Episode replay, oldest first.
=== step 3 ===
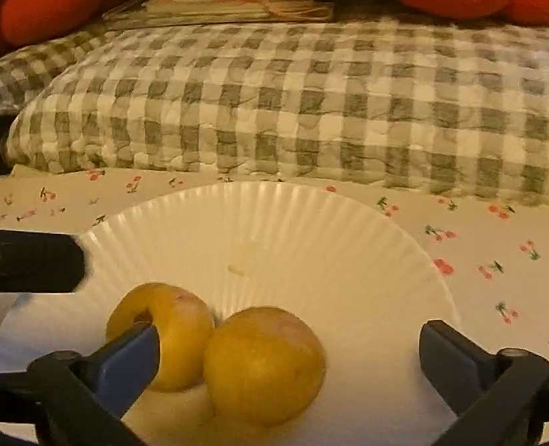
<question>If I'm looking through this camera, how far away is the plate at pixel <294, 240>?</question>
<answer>0.256 m</answer>
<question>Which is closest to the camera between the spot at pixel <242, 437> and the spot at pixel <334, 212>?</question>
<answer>The spot at pixel <242, 437></answer>
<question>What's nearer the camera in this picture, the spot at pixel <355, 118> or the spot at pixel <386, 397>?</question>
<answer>The spot at pixel <386, 397></answer>
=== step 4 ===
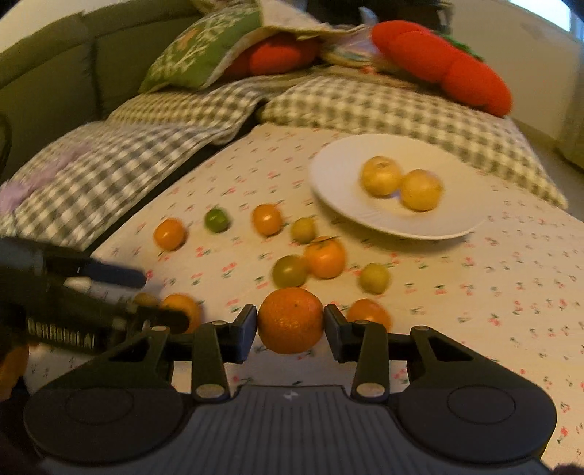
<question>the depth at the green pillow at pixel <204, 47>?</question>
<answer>0.443 m</answer>
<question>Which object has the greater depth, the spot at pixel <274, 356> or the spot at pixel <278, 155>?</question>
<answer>The spot at pixel <278, 155></answer>
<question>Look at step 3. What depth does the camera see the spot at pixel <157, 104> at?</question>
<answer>0.358 m</answer>
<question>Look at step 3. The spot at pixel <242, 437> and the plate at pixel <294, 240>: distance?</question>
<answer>0.104 m</answer>
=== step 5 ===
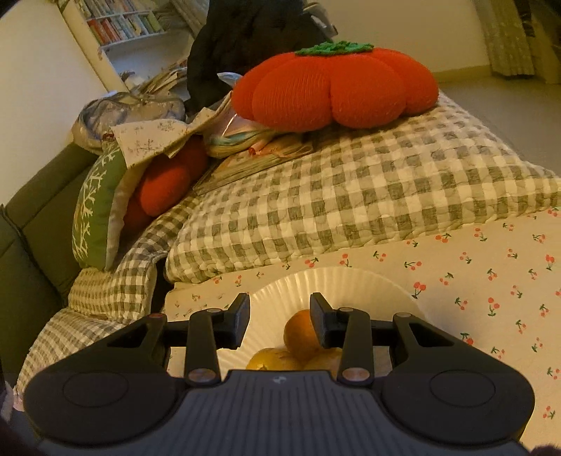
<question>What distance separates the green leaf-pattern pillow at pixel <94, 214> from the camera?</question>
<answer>0.427 m</answer>
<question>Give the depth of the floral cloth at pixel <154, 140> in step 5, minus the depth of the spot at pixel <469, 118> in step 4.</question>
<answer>0.121 m</answer>
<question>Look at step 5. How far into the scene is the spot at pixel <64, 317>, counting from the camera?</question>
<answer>0.514 m</answer>
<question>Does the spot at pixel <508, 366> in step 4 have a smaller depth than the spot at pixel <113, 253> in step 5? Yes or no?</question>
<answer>Yes</answer>
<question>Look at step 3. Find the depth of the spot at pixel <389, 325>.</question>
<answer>0.206 m</answer>
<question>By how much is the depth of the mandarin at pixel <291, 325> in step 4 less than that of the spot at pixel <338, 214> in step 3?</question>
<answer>0.124 m</answer>
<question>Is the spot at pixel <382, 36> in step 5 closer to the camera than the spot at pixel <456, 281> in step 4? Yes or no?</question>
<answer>No</answer>
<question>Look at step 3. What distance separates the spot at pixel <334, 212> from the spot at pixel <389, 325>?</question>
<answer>0.070 m</answer>
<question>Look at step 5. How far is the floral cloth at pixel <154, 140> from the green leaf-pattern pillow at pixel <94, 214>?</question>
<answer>0.201 m</answer>
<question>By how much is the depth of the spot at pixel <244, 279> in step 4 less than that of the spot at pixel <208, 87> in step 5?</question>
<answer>0.642 m</answer>
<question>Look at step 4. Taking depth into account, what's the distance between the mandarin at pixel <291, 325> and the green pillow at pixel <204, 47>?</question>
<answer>0.590 m</answer>
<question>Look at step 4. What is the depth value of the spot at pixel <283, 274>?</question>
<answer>0.229 m</answer>
